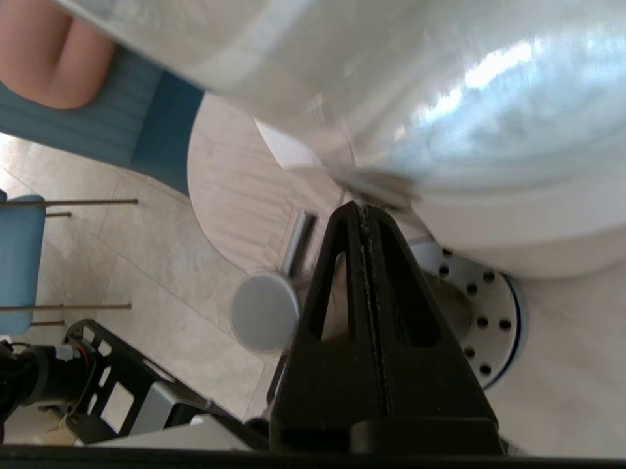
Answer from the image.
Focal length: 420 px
What's the depth to pixel (569, 341) in meters?
=> about 0.294 m
What distance is the tray at (499, 305) from the camera at in meters?
=> about 0.278 m
distance camera pixel (253, 333)
(in meters)
=> about 0.113 m
For this image, determine the depth of the tap at (264, 311). (in meters)
=> about 0.113 m
What is the depth value of pixel (204, 140) in meters?
=> about 0.525 m
